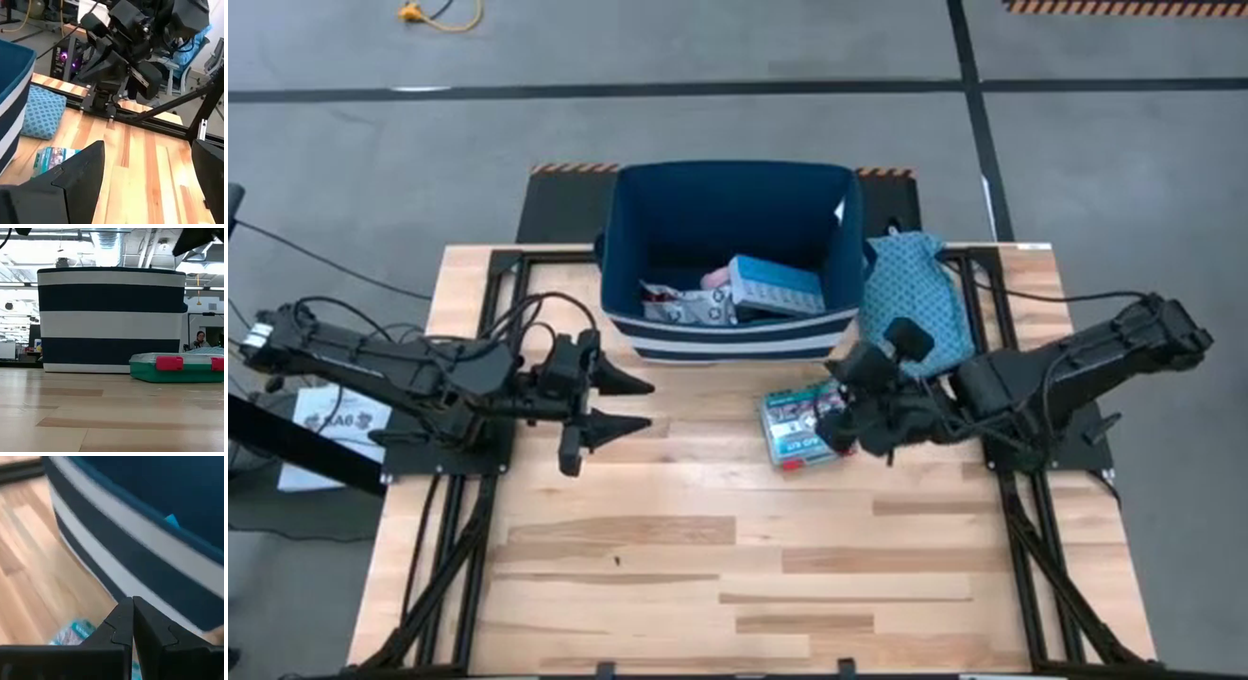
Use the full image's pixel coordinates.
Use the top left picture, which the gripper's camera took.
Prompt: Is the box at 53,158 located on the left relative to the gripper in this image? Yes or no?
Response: yes

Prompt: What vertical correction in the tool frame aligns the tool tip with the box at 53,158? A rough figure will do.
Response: Go 19 cm down.

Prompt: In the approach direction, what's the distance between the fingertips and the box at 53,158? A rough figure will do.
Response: Around 28 cm to go.

